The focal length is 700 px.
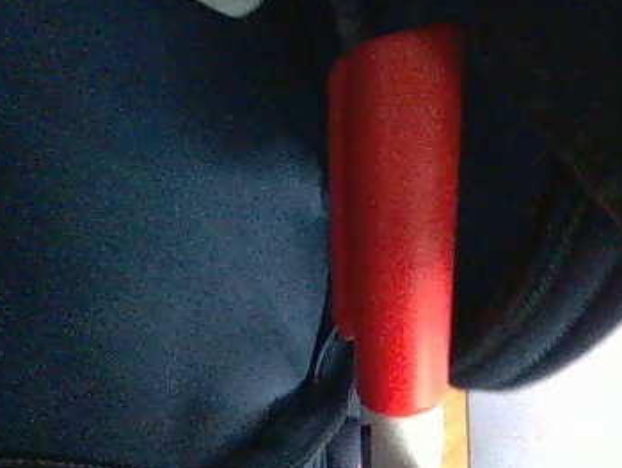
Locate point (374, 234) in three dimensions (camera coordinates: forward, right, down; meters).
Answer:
(0.073, 0.007, 0.000)

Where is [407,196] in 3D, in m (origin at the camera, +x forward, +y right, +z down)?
(0.072, 0.010, -0.004)

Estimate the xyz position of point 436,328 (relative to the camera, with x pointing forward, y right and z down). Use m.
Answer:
(0.077, 0.014, 0.011)

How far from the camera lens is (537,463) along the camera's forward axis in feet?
1.850

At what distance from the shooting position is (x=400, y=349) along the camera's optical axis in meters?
0.077

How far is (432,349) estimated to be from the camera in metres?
0.078

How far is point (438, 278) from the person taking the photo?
0.075 metres

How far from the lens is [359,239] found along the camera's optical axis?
0.075m

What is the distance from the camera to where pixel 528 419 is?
567 millimetres

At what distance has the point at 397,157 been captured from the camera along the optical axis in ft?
0.233

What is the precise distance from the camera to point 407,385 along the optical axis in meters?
0.078

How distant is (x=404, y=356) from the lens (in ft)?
0.253
